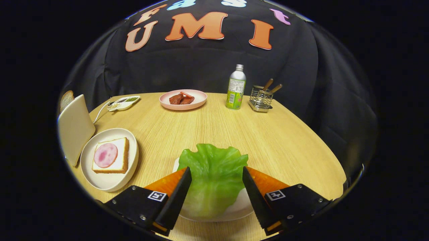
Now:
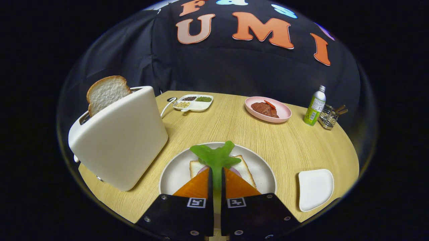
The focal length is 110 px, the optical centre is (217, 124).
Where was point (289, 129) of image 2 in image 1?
[198, 114]
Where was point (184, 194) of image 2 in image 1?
on the gripper
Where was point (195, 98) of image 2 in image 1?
[126, 99]
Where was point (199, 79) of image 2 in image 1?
[139, 82]
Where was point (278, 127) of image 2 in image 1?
[185, 114]
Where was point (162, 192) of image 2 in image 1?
[84, 159]
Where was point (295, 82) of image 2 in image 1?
[225, 71]
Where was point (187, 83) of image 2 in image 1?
[130, 87]
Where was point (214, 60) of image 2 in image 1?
[149, 62]
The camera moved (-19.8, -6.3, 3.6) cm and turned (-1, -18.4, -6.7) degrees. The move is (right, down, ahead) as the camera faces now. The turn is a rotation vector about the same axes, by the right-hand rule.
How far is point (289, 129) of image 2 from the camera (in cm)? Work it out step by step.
In image 1: (198, 114)
Lens distortion: too large to triangulate
Depth by eye ≈ 33.6 cm
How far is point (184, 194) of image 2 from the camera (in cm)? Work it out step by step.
In image 1: it moves with the camera, so can't triangulate
Depth by eye ≈ 7.7 cm
